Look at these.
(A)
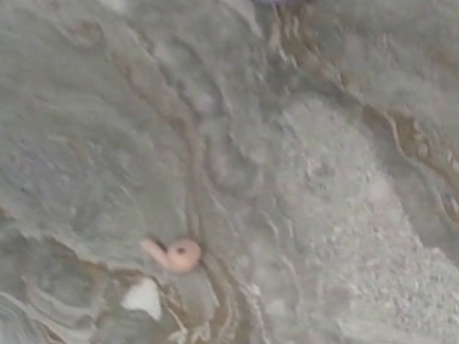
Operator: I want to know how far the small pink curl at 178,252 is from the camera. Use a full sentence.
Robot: The small pink curl at 178,252 lies at roughly 33.7 centimetres from the camera.
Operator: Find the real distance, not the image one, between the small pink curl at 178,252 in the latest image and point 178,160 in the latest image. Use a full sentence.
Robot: The 3D distance between the small pink curl at 178,252 in the latest image and point 178,160 in the latest image comes to 5.2 centimetres.
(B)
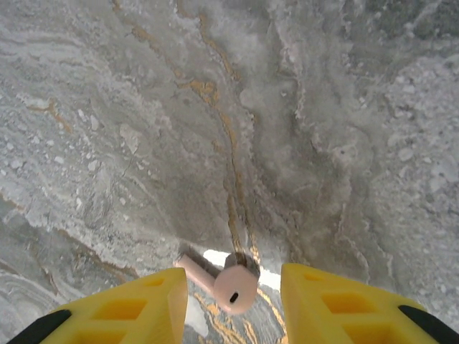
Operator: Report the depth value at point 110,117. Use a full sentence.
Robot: The distance between the lens and point 110,117 is 10.4 centimetres.
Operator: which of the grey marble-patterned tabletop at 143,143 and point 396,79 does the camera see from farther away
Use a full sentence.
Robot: Checking the grey marble-patterned tabletop at 143,143 against point 396,79, the farther from the camera turns out to be the grey marble-patterned tabletop at 143,143.
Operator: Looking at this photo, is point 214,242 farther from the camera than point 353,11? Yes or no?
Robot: yes
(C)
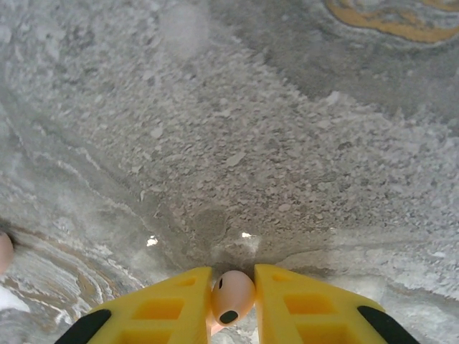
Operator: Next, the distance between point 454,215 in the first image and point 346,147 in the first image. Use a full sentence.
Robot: The distance separating point 454,215 in the first image and point 346,147 in the first image is roughly 6.3 centimetres.
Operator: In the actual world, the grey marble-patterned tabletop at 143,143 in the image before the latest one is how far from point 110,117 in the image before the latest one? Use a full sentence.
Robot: The direct distance between the grey marble-patterned tabletop at 143,143 in the image before the latest one and point 110,117 in the image before the latest one works out to 1.6 centimetres.
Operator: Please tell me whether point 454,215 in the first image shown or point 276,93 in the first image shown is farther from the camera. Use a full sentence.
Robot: Of point 454,215 in the first image shown and point 276,93 in the first image shown, the more remote from the camera is point 276,93 in the first image shown.
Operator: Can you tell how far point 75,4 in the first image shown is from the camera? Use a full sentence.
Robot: The z-distance from the camera to point 75,4 in the first image shown is 41.5 centimetres.
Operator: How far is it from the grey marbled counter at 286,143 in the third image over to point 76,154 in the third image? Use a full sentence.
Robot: Between the grey marbled counter at 286,143 in the third image and point 76,154 in the third image, the distance is 6.2 centimetres.
